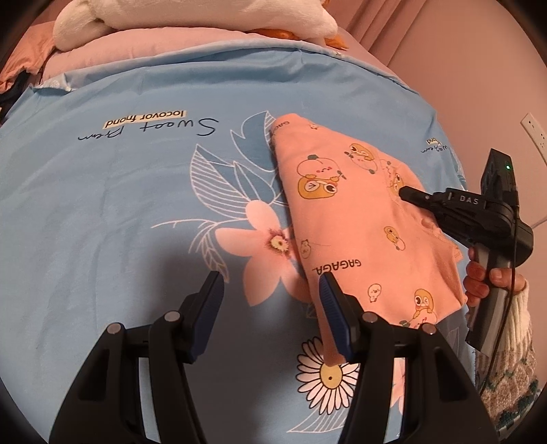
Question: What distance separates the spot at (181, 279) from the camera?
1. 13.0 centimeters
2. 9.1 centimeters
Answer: 1

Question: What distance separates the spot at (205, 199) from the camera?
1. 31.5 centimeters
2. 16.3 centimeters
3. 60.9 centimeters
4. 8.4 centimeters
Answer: 2

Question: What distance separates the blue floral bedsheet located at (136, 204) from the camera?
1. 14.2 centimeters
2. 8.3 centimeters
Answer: 1

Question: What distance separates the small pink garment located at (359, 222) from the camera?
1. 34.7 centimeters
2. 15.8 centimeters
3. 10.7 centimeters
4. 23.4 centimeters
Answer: 2

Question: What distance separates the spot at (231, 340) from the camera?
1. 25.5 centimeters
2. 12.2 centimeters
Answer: 2

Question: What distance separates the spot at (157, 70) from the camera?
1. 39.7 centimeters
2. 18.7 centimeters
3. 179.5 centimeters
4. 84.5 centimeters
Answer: 2

